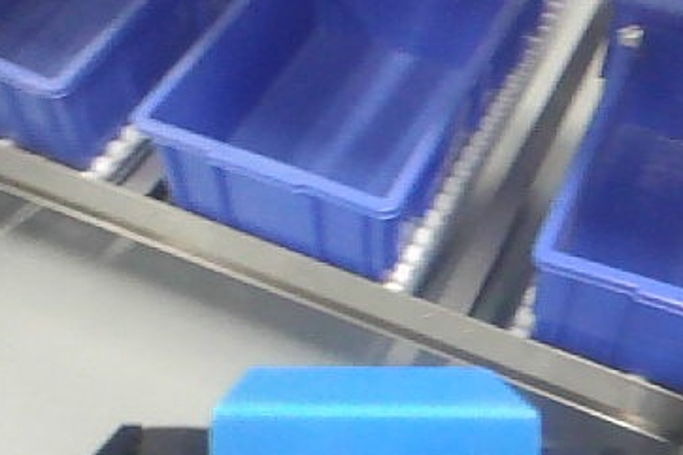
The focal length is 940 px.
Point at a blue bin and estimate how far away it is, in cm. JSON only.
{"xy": [312, 125], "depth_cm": 133.9}
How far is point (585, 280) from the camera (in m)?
1.010
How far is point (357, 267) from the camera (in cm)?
115.8
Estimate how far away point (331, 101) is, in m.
1.370
